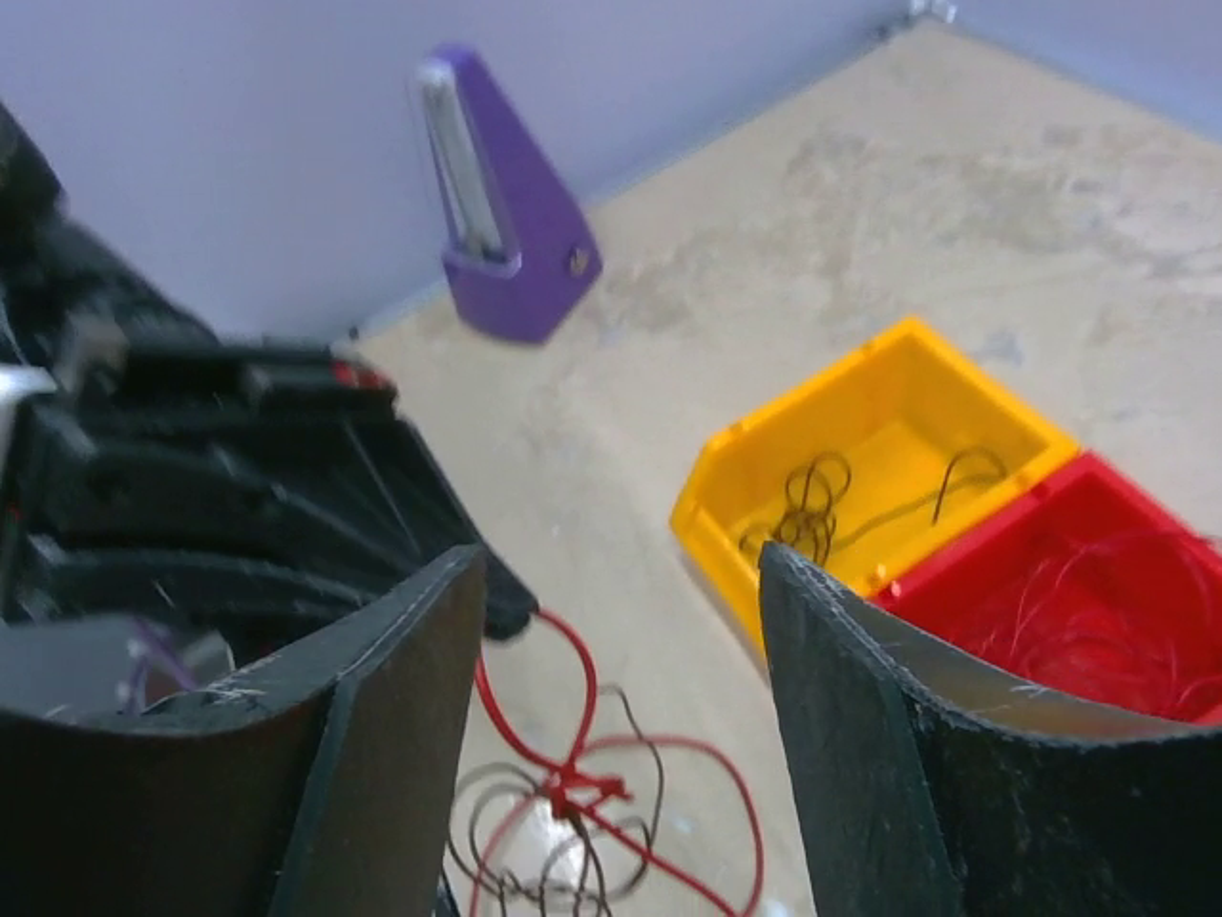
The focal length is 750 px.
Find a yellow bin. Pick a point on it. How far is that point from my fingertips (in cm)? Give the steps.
Where the fingertips would meet: pixel (619, 560), depth ≈ 14.9 cm
Yellow bin: pixel (884, 457), depth ≈ 46.4 cm
Ahead = object depth - fingertip depth = 46.4 - 14.9 = 31.5 cm
Right of the fingertips ≈ 16.1 cm
Down from the fingertips ≈ -2.6 cm
Distance = sqrt(ahead^2 + right^2 + down^2) = sqrt(31.5^2 + 16.1^2 + (-2.6)^2) = 35.5 cm
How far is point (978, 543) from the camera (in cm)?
34.0
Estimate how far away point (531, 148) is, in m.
0.53
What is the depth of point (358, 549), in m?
0.20
